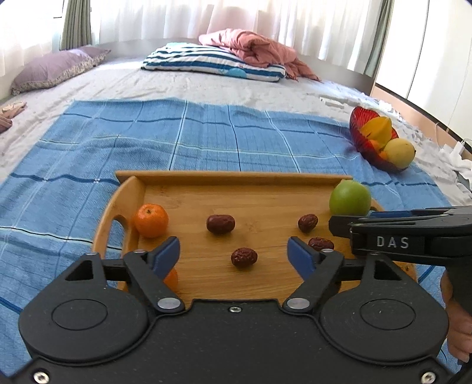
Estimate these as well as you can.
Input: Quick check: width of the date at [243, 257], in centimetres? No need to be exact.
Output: About 3 centimetres
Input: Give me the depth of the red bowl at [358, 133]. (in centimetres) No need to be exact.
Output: About 47 centimetres
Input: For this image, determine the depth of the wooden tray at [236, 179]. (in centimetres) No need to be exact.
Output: About 30 centimetres
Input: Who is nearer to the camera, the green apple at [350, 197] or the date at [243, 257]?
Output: The date
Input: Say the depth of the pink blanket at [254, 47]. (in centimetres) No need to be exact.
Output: About 90 centimetres
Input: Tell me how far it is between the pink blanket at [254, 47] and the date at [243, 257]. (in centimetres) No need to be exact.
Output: About 100 centimetres
